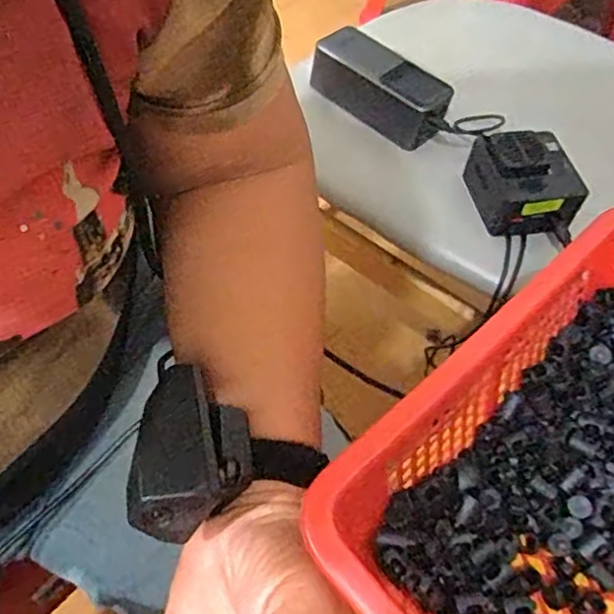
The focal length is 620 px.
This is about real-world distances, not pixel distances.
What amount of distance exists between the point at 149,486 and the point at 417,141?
1.447 feet

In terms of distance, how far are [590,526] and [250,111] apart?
23.8cm

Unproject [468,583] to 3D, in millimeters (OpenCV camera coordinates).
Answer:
(65, 111, 259)

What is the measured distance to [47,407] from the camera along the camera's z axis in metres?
0.27

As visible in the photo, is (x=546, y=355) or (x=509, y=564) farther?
(x=546, y=355)

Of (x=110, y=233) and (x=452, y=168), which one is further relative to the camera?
(x=452, y=168)

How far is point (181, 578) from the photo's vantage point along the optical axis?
0.823 ft

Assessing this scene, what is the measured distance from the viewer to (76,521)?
35.4cm

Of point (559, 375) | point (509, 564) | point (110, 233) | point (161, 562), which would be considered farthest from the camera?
point (161, 562)

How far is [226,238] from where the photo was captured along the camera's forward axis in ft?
0.95

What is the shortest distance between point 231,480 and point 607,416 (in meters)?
0.18

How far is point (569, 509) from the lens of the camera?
0.919 ft

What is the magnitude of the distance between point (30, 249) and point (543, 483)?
0.23 m

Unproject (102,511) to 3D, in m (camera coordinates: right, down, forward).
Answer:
(-0.113, 0.113, 0.347)

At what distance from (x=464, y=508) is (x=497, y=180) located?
0.33 meters

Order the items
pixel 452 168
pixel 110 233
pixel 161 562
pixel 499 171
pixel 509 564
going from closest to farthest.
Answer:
pixel 110 233 < pixel 509 564 < pixel 161 562 < pixel 499 171 < pixel 452 168

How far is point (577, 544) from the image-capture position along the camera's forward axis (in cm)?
27.7

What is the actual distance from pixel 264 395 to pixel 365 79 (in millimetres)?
399

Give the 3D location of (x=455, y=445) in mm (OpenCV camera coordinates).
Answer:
(66, 62, 283)

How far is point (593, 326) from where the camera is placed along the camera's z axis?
1.004 ft

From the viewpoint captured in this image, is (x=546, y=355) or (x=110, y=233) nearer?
(x=110, y=233)

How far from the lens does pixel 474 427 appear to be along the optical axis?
28.6cm

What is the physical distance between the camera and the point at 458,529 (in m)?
0.26
